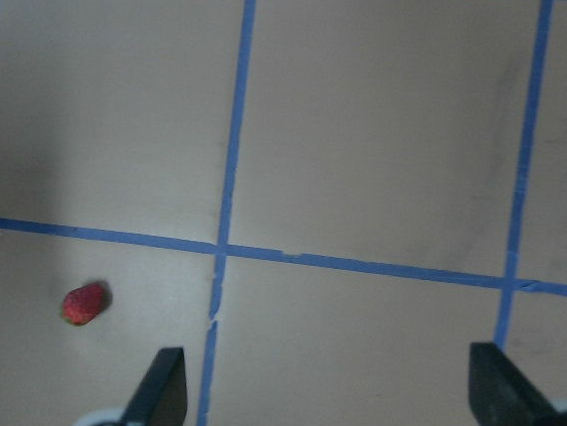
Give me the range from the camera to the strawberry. approximately 40.1 centimetres
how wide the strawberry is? approximately 2.9 centimetres
